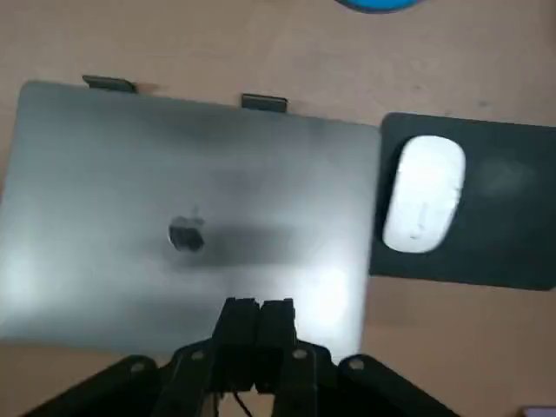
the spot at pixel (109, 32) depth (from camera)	0.291m
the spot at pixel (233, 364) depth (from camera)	0.113m
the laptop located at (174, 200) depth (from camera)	0.274m
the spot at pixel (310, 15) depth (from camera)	0.283m
